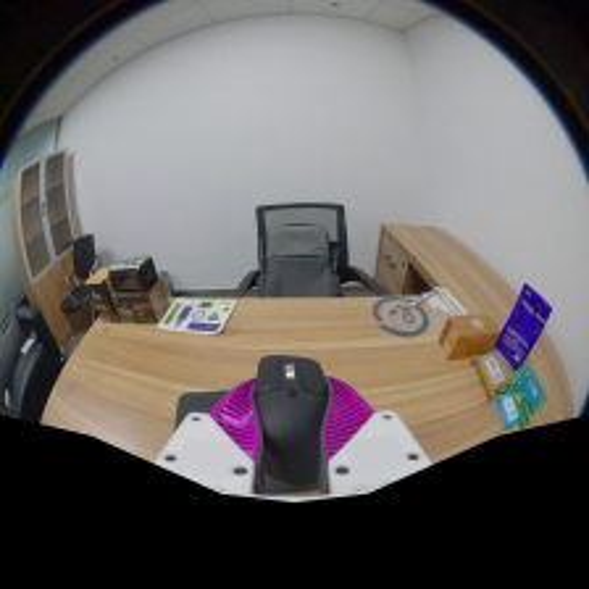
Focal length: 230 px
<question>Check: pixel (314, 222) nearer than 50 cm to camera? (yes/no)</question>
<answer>no</answer>
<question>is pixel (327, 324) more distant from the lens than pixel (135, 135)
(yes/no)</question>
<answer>no</answer>
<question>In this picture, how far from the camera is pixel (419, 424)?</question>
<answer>The z-distance from the camera to pixel (419, 424) is 31.0 cm.</answer>
